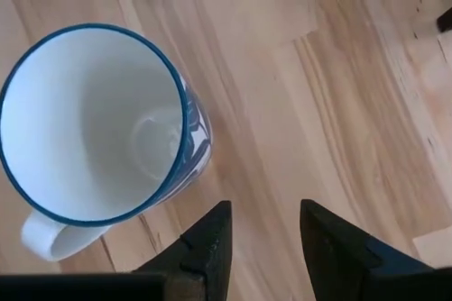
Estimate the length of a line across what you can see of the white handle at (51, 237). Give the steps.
Real size ≈ 3.3 cm
Endpoints: (21, 231), (87, 245)
Size in the image = √((87 - 21)² + (245 - 231)²) = 67 px
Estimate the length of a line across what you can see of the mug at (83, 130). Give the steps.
Real size ≈ 8.6 cm
Endpoints: (7, 176), (179, 74)
Size in the image = √((179 - 7)² + (176 - 74)²) = 200 px
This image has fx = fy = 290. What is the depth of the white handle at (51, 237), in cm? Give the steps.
Depth = focal length · real size / size in the image = 290 · 3.3 / 67 = 14.3 cm
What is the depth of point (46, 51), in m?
0.124
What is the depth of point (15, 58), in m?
0.243
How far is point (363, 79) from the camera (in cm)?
21.4
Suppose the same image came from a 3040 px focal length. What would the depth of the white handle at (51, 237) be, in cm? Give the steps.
Depth = focal length · real size / size in the image = 3040 · 3.3 / 67 = 149.7 cm
